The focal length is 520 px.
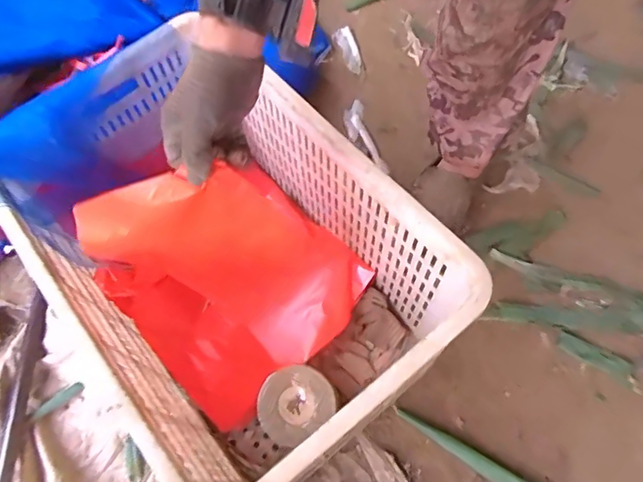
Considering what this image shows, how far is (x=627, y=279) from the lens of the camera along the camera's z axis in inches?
33.70

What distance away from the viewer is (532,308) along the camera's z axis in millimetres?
831

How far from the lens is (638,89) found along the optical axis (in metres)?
1.055

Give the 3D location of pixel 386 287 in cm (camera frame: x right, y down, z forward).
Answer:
(9.1, 6.6, 75.1)

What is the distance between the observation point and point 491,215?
2.951 feet

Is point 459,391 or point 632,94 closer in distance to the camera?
point 459,391

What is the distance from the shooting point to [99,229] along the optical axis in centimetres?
52.8

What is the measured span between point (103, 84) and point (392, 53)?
60.3 centimetres

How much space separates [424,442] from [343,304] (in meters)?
0.223

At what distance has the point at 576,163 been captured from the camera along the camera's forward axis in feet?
3.176

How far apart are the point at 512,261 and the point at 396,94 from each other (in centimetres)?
37.6

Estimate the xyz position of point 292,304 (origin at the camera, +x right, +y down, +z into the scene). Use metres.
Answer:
(-0.041, 0.090, 0.739)

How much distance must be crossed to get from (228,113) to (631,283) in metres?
0.718

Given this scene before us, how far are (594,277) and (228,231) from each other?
615 millimetres

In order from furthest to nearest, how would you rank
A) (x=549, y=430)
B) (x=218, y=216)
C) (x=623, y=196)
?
(x=623, y=196)
(x=549, y=430)
(x=218, y=216)

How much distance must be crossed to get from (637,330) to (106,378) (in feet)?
2.601

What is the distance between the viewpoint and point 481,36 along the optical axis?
1.848ft

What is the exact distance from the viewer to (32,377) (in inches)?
29.76

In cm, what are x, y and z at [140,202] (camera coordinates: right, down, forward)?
(-17.7, -3.8, 50.1)

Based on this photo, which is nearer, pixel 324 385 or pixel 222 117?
pixel 222 117

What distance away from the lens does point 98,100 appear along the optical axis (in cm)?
65.3

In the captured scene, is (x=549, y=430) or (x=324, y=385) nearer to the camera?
(x=324, y=385)

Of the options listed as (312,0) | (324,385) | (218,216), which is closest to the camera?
(312,0)
